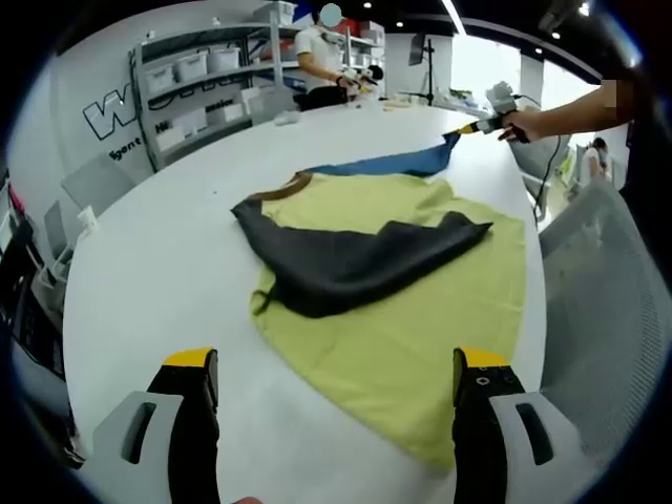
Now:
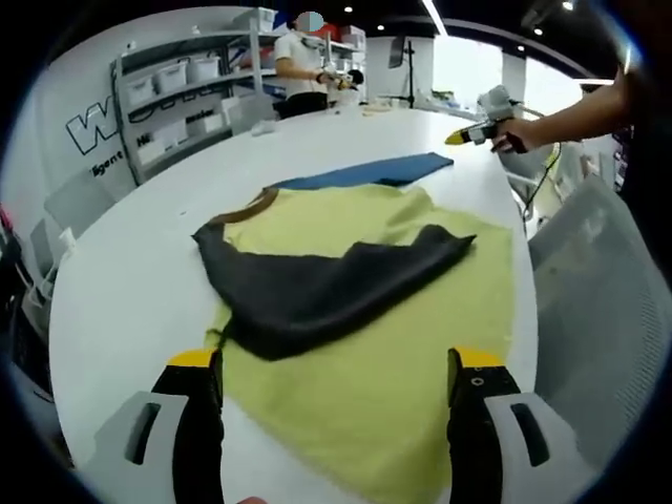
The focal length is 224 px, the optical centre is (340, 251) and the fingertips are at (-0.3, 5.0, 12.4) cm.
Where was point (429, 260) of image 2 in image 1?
[453, 240]
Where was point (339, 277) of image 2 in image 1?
[375, 249]
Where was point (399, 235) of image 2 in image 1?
[425, 218]
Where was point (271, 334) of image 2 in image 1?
[315, 294]
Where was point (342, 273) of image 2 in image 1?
[378, 246]
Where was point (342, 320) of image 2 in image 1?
[380, 284]
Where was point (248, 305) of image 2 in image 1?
[292, 269]
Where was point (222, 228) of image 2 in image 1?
[259, 204]
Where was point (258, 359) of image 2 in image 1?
[301, 317]
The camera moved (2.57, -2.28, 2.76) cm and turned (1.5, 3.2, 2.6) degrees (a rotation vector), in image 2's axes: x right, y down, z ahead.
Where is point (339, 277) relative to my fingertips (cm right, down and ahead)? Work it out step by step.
Match in image 1: (375, 249)
Lens distortion: small
With the camera's turn undone = (375, 249) rotated by (-1.5, -3.2, -2.6) degrees = (362, 254)
Shift in x = 362 - 339 = 23 px
Pixels from centre = 362 - 340 = 22 px
Depth = (focal length · move right - pixels from centre · move ahead) / shift = (224 · 2.57 - 22 · 2.76) / 23 = (575.68 - 60.72) / 23 = 514.96 / 23 = 22.4 cm
Right of the camera = (x - centre x) · depth / focal length = (339 - 340) · 22.4 / 224 = -0.1 cm
Down from the camera = (y - centre y) · depth / focal length = (277 - 251) · 22.4 / 224 = 2.6 cm
Offset = (right, down, depth) - fingertips = (-0.1, 2.6, 22.4) - (-0.3, 5.0, 12.4) = (0.2, -2.4, 10.0) cm
Between the fingers? no
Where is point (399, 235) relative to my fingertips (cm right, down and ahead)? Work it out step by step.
Match in image 1: (425, 218)
Lens distortion: too large to triangulate
Depth by eye ≈ 27.5 cm
Right of the camera ≈ 7.5 cm
Down from the camera ≈ -2.0 cm
Offset = (right, down, depth) - fingertips = (7.5, -2.0, 27.5) - (-0.3, 5.0, 12.4) = (7.8, -7.0, 15.1) cm
Between the fingers? no
